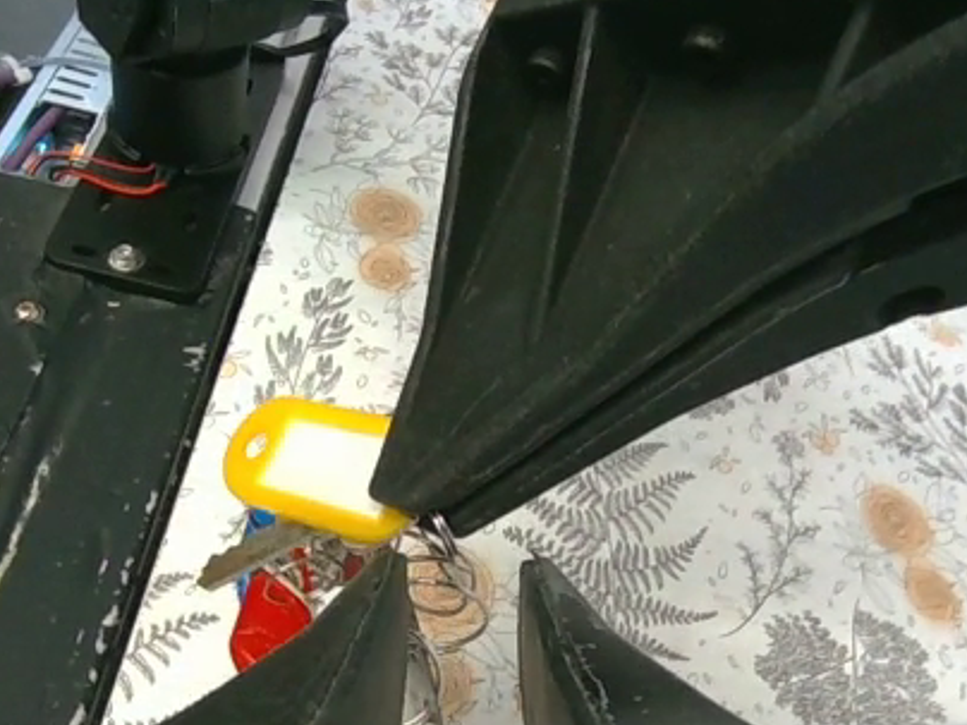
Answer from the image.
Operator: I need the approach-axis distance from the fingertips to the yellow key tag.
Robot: about 2.7 centimetres
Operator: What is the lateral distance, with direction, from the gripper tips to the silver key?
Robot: 3.5 centimetres to the left
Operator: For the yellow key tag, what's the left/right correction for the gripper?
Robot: 2.9 centimetres to the left
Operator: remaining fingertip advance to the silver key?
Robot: about 1.9 centimetres
